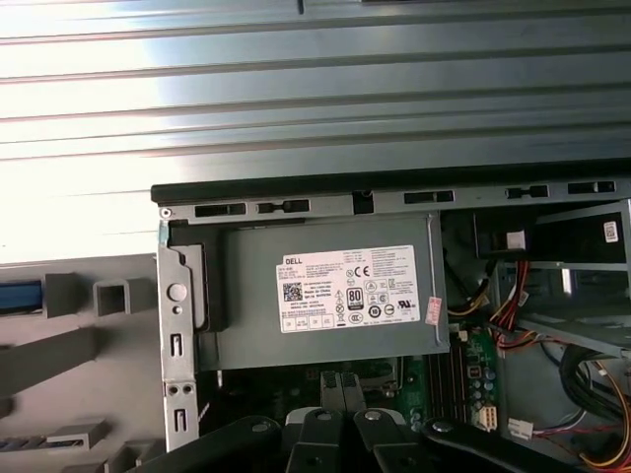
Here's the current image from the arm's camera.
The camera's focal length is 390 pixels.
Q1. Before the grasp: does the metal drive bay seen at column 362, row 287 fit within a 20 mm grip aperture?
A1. no

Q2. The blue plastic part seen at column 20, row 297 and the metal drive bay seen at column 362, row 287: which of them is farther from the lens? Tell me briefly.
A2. the blue plastic part

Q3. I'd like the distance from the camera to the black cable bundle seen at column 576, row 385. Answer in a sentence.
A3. The depth is 323 mm.

